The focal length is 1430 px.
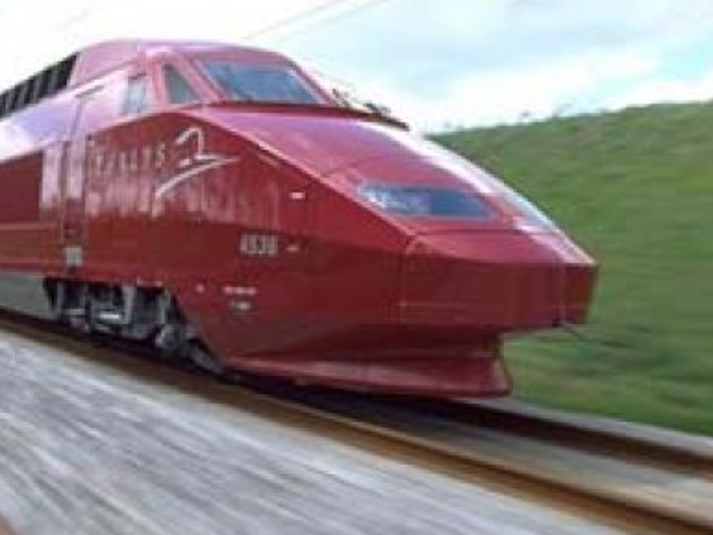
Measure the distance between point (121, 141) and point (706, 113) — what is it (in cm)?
1506

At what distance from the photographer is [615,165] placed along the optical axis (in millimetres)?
24457

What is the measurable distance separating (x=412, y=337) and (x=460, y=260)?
69 cm

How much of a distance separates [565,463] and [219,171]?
372 cm

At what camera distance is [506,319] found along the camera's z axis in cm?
913

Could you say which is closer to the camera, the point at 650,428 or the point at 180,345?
the point at 650,428

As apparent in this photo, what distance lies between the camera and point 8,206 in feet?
57.6

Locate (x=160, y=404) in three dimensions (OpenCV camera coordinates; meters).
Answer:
(-1.44, 1.00, 10.40)

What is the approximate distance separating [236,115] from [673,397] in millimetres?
4203

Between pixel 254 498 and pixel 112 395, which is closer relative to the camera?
pixel 254 498

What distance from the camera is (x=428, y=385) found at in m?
9.46

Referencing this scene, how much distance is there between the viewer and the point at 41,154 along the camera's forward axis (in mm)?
15793

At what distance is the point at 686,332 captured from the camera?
544 inches

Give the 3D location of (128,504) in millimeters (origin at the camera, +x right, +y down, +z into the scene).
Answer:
(-1072, 1117, 6677)

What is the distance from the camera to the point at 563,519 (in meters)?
6.56

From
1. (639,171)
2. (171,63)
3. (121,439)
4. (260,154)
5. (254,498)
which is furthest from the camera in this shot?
(639,171)

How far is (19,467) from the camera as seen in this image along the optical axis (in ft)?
25.3

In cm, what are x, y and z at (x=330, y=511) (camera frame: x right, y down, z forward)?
(-12, 112, 657)

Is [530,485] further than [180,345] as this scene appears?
No

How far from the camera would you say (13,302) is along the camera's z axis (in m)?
17.4

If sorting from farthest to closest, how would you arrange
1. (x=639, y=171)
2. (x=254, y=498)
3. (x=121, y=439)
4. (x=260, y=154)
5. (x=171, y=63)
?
(x=639, y=171) → (x=171, y=63) → (x=260, y=154) → (x=121, y=439) → (x=254, y=498)

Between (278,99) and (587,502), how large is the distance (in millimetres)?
6106

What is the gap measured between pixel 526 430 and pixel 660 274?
7111 millimetres
